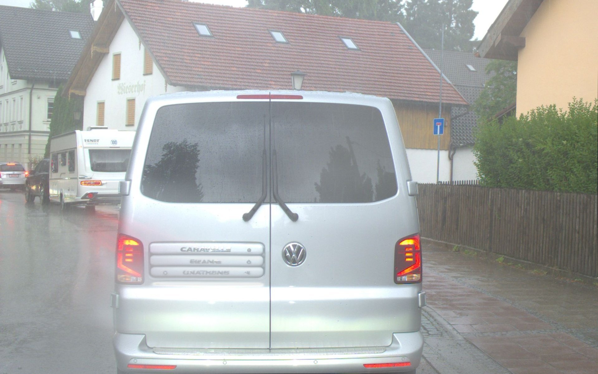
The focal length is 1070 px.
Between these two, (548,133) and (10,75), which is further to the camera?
(10,75)

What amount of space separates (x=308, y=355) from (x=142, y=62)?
1802 inches

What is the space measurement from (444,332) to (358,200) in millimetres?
864

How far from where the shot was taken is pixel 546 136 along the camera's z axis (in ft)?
48.1

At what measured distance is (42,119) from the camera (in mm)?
69188

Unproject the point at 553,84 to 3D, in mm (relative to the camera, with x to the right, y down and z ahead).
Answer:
(5156, -1969, 21429)

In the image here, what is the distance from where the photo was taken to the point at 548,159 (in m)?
15.1

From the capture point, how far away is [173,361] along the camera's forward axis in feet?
19.0

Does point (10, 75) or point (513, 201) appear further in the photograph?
point (10, 75)

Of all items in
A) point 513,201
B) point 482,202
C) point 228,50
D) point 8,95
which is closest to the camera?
point 513,201

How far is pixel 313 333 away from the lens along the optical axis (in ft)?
19.4

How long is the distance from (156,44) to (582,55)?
2892 cm

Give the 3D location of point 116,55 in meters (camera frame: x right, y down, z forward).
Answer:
(-9.09, -6.37, 53.56)

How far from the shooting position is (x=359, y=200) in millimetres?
5868

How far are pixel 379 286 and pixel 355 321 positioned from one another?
0.23 m

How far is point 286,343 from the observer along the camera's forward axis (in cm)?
589

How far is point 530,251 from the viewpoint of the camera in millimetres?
15202

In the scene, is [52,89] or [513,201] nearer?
[513,201]

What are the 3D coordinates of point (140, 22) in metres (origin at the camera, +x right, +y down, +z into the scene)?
(-7.09, -7.24, 48.34)

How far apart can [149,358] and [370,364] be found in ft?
3.96

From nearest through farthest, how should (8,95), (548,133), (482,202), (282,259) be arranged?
(282,259) → (548,133) → (482,202) → (8,95)

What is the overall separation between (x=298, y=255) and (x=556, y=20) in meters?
16.7

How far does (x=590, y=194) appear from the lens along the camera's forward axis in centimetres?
1369
